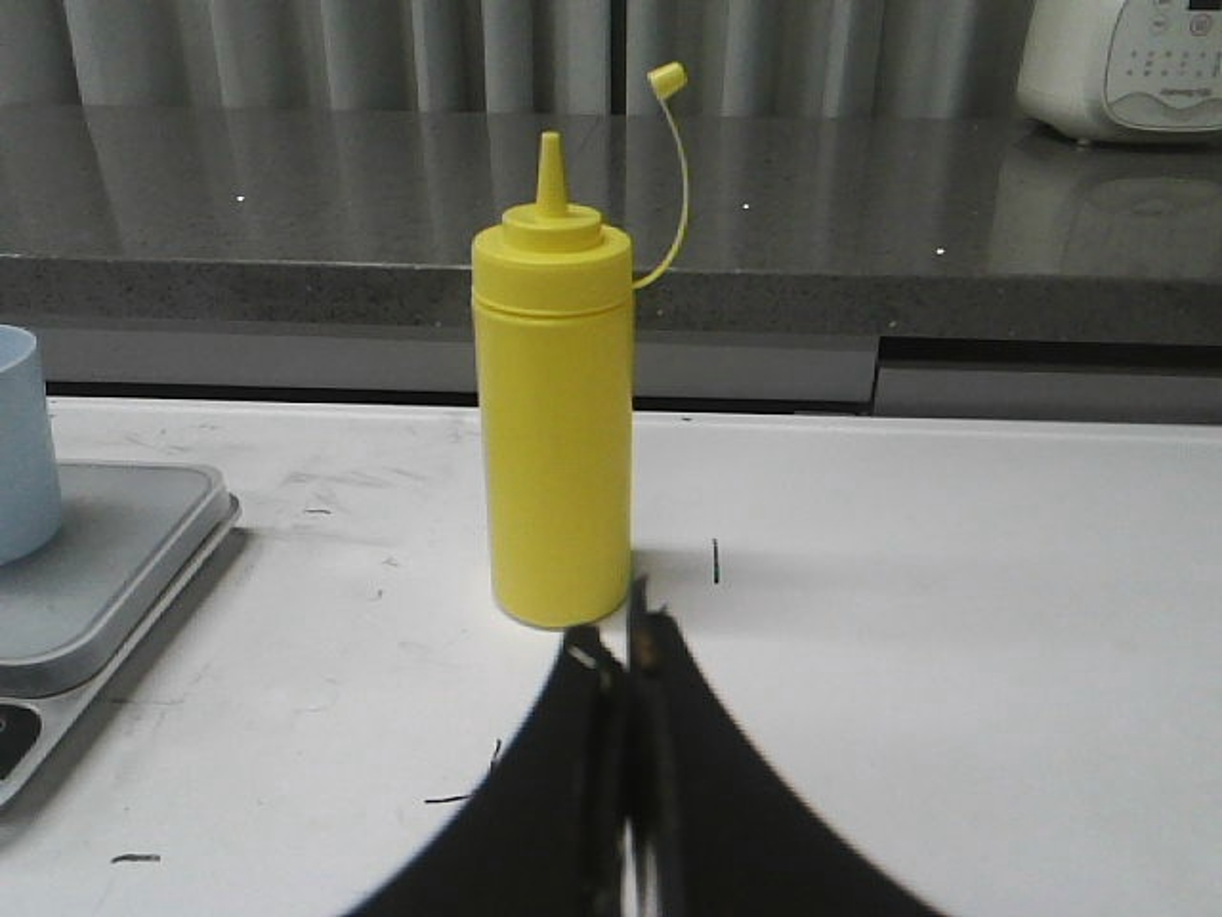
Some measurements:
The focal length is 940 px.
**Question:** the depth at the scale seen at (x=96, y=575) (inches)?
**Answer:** 15.1

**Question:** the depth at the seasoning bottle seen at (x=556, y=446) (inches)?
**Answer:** 14.2

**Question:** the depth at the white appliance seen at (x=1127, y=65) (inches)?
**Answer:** 32.5

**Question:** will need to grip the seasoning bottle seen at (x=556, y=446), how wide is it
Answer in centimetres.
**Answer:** 5.8

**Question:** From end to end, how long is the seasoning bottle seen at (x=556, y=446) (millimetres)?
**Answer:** 200

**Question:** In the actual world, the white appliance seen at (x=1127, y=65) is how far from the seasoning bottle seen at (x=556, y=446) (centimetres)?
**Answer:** 74.0

